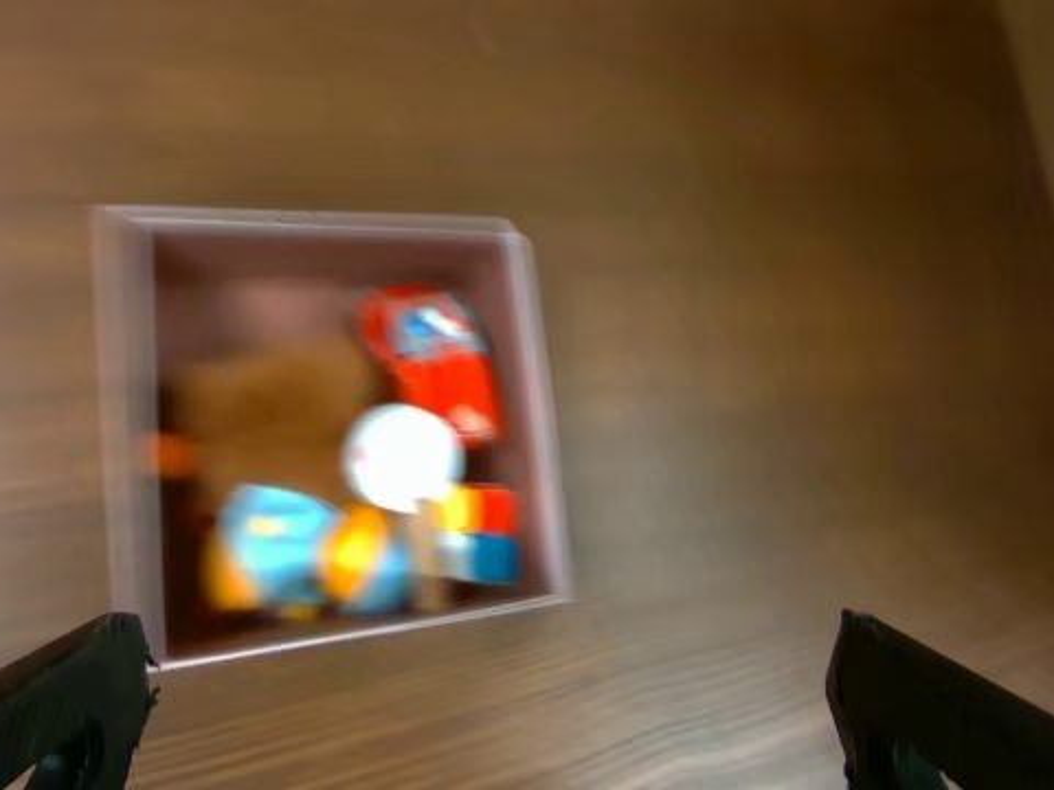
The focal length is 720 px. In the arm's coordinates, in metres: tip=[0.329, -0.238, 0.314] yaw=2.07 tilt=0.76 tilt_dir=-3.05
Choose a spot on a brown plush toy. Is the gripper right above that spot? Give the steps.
Brown plush toy: at (268, 404)
Where the gripper would land: (291, 584)
Offset right in the image ~ -0.017 m
Offset up in the image ~ 0.089 m
Image right, in the arm's axes = (cos(yaw), sin(yaw)) = (cos(2.07), sin(2.07)) = (-0.479, 0.878)
Image up, in the arm's axes = (-sin(yaw), cos(yaw)) = (-0.878, -0.479)
Move = offset right * image right + offset up * image up = -0.017 * (-0.479, 0.878) + 0.089 * (-0.878, -0.479) = (-0.070, -0.058) m
Target = tip + move = (0.329, -0.238) + (-0.070, -0.058) = (0.259, -0.296) m
Length of the move = sqrt((-0.070)**2 + (-0.058)**2) = 0.091 m
Lined up (within 0.02 m)? 0.091 >= 0.02, so no
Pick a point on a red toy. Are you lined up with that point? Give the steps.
Red toy: at (416, 321)
Where the gripper would land: (291, 584)
Offset right in the image ~ 0.055 m
Offset up in the image ~ 0.139 m
Image right, in the arm's axes = (cos(yaw), sin(yaw)) = (cos(2.07), sin(2.07)) = (-0.479, 0.878)
Image up, in the arm's axes = (-sin(yaw), cos(yaw)) = (-0.878, -0.479)
Move = offset right * image right + offset up * image up = 0.055 * (-0.479, 0.878) + 0.139 * (-0.878, -0.479) = (-0.148, -0.018) m
Target = tip + move = (0.329, -0.238) + (-0.148, -0.018) = (0.181, -0.256) m
Length of the move = sqrt((-0.148)**2 + (-0.018)**2) = 0.149 m
Lined up (within 0.02 m)? 0.149 >= 0.02, so no
